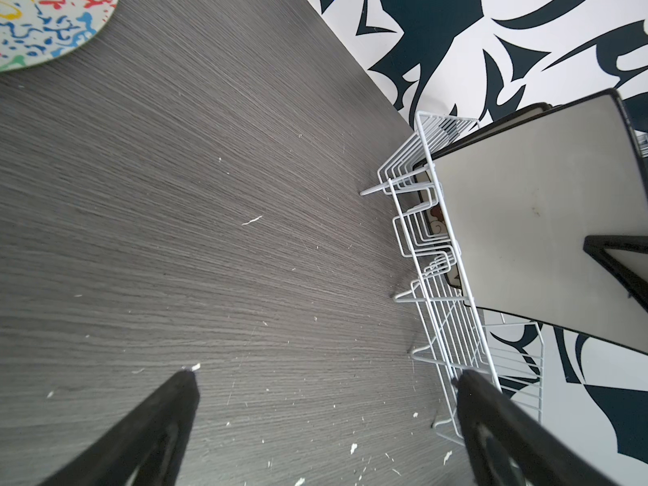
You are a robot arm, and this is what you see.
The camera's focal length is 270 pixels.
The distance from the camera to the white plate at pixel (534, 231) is 30.1 centimetres.
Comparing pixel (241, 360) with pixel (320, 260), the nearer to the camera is pixel (241, 360).
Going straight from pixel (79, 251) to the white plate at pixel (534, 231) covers 40.2 centimetres.
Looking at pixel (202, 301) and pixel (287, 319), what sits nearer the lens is pixel (202, 301).
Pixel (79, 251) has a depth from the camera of 15.7 centimetres.
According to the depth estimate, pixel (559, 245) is 28.6 centimetres from the camera.
